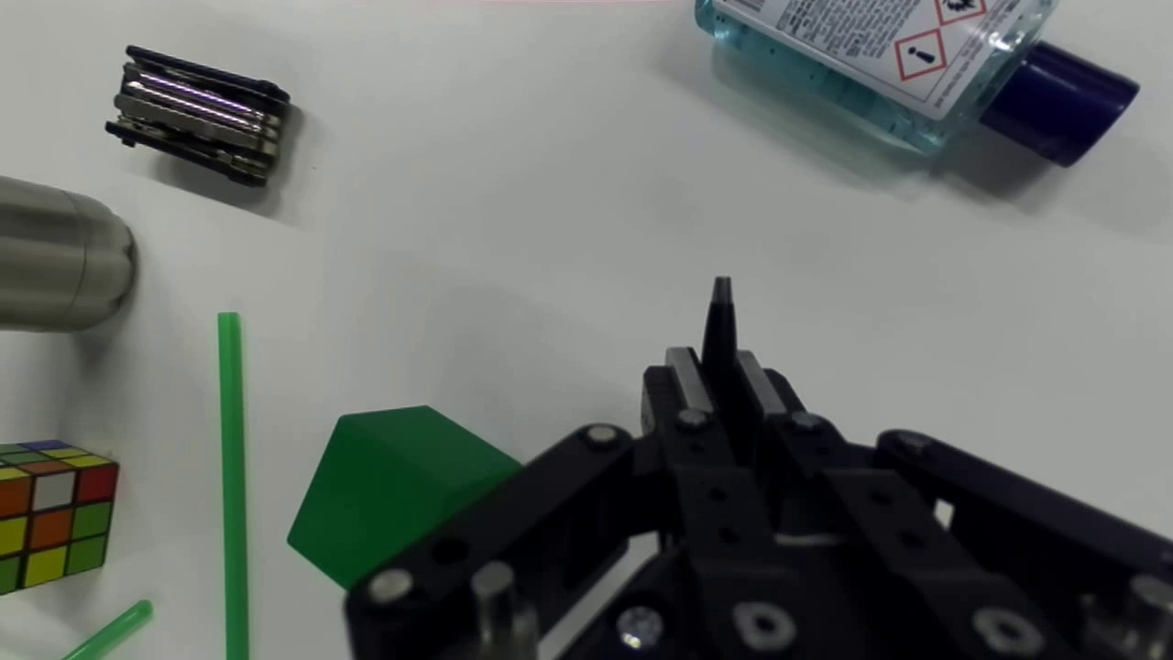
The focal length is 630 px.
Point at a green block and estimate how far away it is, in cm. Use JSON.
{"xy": [409, 468], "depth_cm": 19.5}
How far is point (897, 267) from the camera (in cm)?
19.4
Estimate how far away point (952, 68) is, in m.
0.16
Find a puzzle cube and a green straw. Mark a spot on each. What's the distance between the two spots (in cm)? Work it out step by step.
Puzzle cube: at (59, 479), depth ≈ 29.1 cm
Green straw: at (230, 319), depth ≈ 28.7 cm
Difference in the image plane ≈ 11.0 cm
Depth difference = 29.1 - 28.7 = 0.4 cm
Total distance = sqrt(difference in the image plane^2 + depth difference^2) = sqrt(11.0^2 + 0.4^2) = 11.0 cm
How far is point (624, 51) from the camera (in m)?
0.23
